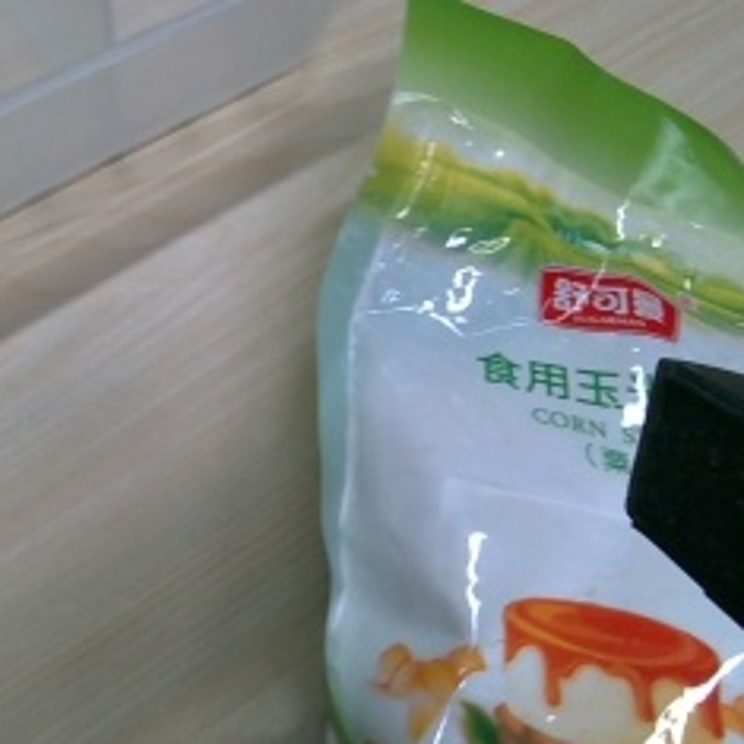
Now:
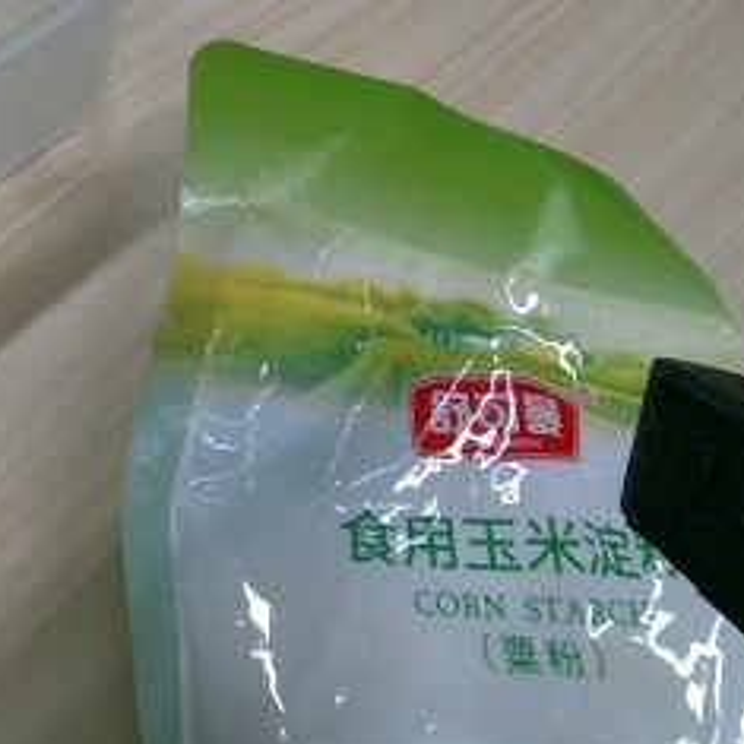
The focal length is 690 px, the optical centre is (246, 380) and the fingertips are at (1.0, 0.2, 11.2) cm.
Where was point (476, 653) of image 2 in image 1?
[580, 454]
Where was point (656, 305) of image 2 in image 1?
out of view
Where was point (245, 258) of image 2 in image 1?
[434, 140]
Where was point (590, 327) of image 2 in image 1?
[695, 252]
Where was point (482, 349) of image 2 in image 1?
[601, 255]
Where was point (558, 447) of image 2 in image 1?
[660, 329]
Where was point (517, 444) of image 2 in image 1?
[625, 323]
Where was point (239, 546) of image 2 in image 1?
[398, 356]
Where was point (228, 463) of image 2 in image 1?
[396, 297]
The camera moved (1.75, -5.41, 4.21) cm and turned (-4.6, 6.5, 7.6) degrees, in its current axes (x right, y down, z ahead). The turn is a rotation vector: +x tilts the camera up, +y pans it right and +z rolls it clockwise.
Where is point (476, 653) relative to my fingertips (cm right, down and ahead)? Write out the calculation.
In image 1: (580, 454)
Lens distortion: small
Corrected for the turn = (580, 454) rotated by (4.6, -6.5, -7.6) degrees = (490, 359)
Shift in y = 359 - 653 = -294 px
Pixels from centre = 359 - 380 = -21 px
Depth = (focal length × move down - pixels from centre × move ahead) / shift = (690 × (-5.41) - (-21) × 4.21) / (-294) = (-3732.9 - (-88.41)) / (-294) = -3644.49 / (-294) = 12.4 cm
Right of the camera = (x - centre x) × depth / focal length = (476 - 246) × 12.4 / 690 = 4.1 cm
Down from the camera = (y - centre y) × depth / focal length = (653 - 380) × 12.4 / 690 = 4.9 cm
From the fingertips = (right, down, depth) - fingertips = (4.1, 4.9, 12.4) - (1.0, 0.2, 11.2) = (3.1, 4.7, 1.2) cm
Between the fingers? no
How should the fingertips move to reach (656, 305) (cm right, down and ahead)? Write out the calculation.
In image 1: out of view, so can't triangulate
Estimated depth ≈ 15.7 cm
Right of the camera = (x - centre x) × depth / focal length = (656 - 246) × 15.7 / 690 = 9.3 cm
Down from the camera = (y - centre y) × depth / focal length = (305 - 380) × 15.7 / 690 = -1.7 cm
From the fingertips = (right, down, depth) - fingertips = (9.3, -1.7, 15.7) - (1.0, 0.2, 11.2) = (8.3, -1.9, 4.5) cm
Between the fingers? no
